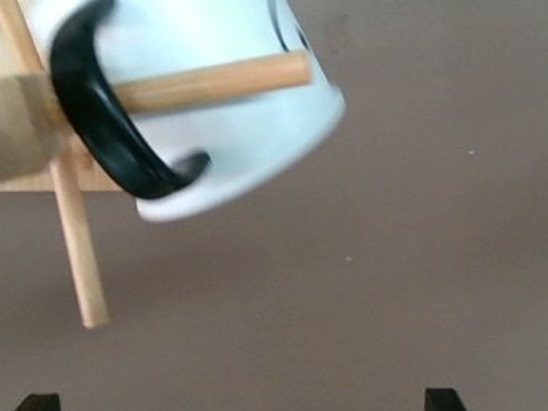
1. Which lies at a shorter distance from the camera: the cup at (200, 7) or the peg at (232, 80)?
the peg
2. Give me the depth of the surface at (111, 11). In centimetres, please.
around 19.4 centimetres
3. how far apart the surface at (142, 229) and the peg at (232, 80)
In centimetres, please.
around 35.3 centimetres
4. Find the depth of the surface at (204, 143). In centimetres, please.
around 20.5 centimetres
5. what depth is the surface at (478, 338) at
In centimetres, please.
around 59.6 centimetres
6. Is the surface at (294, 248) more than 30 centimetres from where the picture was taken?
yep
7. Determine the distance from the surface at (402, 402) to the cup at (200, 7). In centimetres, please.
around 49.1 centimetres
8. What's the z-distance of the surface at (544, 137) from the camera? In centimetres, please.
around 56.4 centimetres
